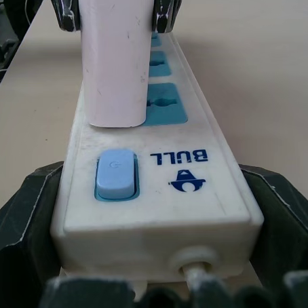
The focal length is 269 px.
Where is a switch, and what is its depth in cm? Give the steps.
Pixel: (116, 174)
Edge pixels: (97, 174), (134, 174)
Apparent size = 134 − 97 = 37 px
Physical size ≈ 1.1 cm
Depth = focal length × physical size / apparent size = 269 × 1.1 / 37 = 8.0 cm
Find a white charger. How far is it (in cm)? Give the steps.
Pixel: (114, 54)
Edge pixels: (82, 55), (150, 55)
Apparent size = 150 − 82 = 68 px
Physical size ≈ 2.3 cm
Depth = focal length × physical size / apparent size = 269 × 2.3 / 68 = 9.1 cm
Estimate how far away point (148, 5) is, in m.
0.08
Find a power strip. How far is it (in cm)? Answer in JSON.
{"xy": [183, 185], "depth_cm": 7.7}
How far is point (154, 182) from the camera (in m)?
0.08
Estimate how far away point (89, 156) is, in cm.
8.9
